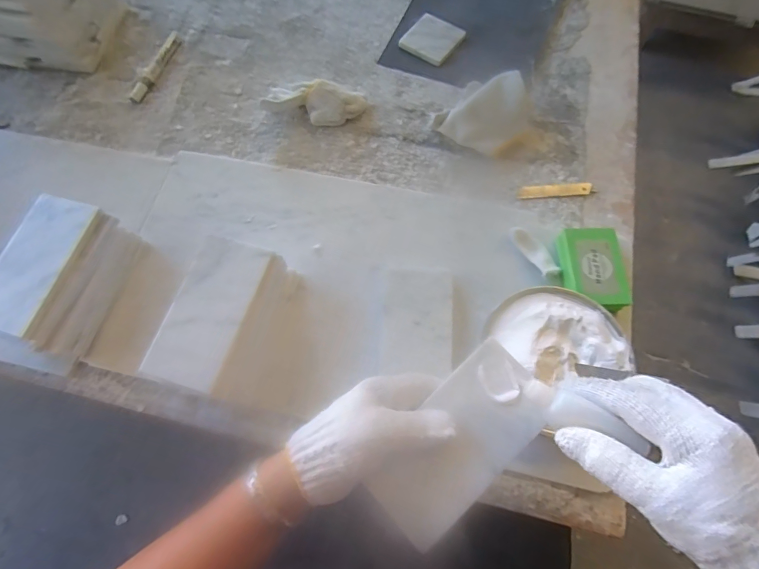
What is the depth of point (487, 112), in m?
0.504
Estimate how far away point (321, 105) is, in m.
0.538
